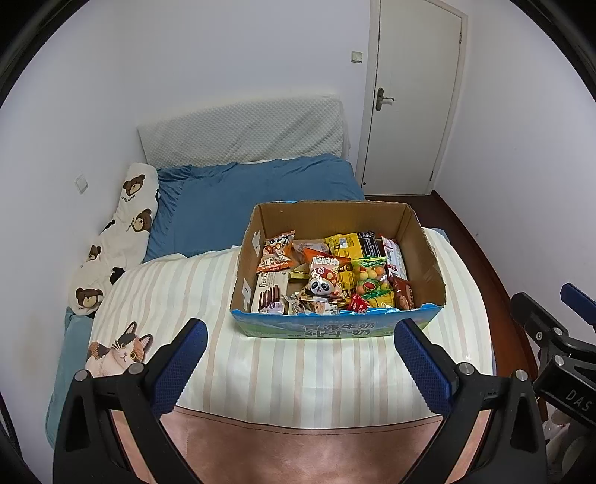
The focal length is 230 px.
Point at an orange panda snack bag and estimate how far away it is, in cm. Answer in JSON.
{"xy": [323, 286], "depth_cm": 41.6}
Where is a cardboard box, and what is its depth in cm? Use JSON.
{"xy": [315, 220], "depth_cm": 53.2}
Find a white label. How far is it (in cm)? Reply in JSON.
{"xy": [247, 291], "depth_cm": 42.0}
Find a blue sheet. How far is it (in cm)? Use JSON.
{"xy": [205, 204], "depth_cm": 123.5}
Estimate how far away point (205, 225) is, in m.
1.122
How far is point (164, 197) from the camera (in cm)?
128.3
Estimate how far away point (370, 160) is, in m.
1.742
